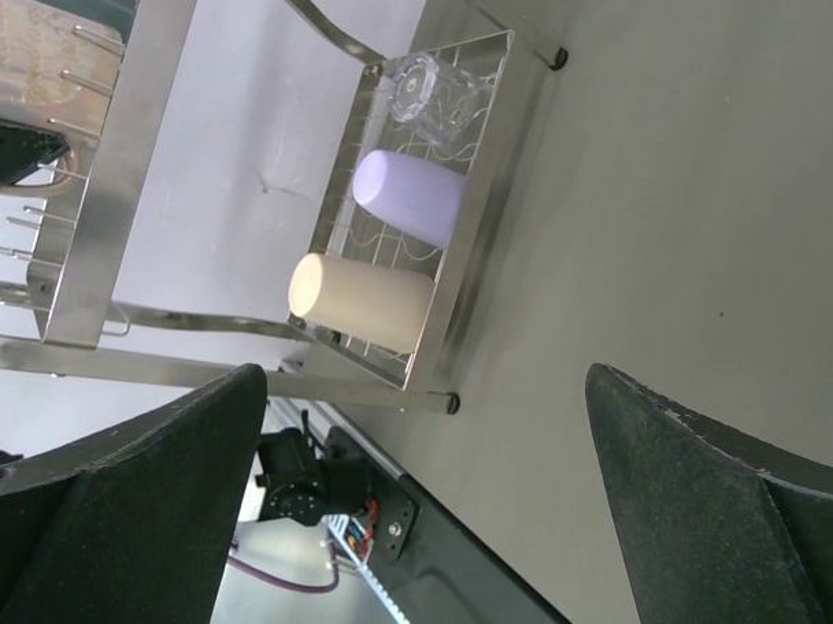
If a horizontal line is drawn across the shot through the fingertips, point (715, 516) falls below it.
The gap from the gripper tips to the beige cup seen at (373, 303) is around 0.352 m.
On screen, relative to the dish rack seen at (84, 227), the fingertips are lower.
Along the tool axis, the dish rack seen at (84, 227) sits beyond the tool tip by 0.168 m.
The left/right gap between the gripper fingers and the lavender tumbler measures 0.027 m to the left.
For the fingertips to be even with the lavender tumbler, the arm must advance 0.307 m.
